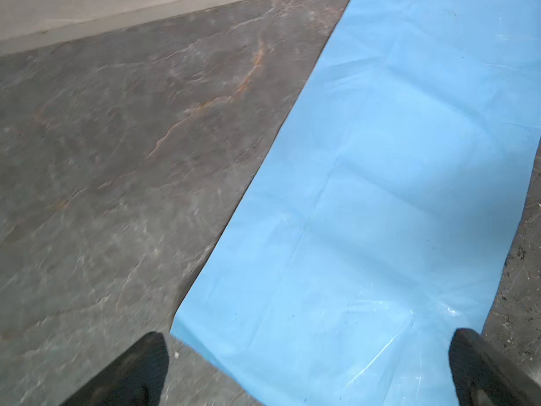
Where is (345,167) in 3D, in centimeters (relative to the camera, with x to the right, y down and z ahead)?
(8.3, -3.6, 31.0)

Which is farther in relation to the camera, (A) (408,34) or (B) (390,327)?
(A) (408,34)

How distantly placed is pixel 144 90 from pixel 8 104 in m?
0.14

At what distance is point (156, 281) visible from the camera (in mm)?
305

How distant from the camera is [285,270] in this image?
0.969 ft

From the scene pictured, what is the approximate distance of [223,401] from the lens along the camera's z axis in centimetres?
28.0

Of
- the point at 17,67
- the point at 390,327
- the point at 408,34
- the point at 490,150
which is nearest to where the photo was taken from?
the point at 390,327

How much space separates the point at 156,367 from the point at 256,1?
384mm

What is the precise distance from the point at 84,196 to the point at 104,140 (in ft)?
0.19

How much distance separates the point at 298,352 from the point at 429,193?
20.2 centimetres

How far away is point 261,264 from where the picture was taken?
298mm

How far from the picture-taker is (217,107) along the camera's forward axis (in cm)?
33.6

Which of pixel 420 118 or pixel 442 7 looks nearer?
pixel 420 118

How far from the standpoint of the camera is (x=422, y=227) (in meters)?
0.29

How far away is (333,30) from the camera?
0.34 m

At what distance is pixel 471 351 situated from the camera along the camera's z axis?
0.08m

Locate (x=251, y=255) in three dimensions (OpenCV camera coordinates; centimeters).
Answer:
(-1.6, 4.8, 30.1)

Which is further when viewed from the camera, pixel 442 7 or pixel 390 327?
pixel 442 7

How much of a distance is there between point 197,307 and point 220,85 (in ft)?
0.73

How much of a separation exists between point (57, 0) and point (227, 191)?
0.903 ft

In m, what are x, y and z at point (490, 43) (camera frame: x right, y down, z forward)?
(0.277, -0.187, 0.326)

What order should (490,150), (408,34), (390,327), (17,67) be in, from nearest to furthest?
(390,327)
(490,150)
(408,34)
(17,67)

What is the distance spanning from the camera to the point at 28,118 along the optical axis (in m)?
0.35
